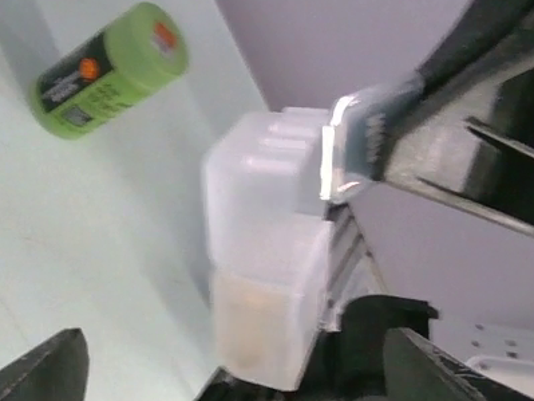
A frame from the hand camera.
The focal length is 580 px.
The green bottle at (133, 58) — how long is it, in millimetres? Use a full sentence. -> The span of the green bottle at (133, 58) along its longest direction is 114 mm.
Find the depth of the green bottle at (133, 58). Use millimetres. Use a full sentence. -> Measured from the camera, the green bottle at (133, 58) is 346 mm away.
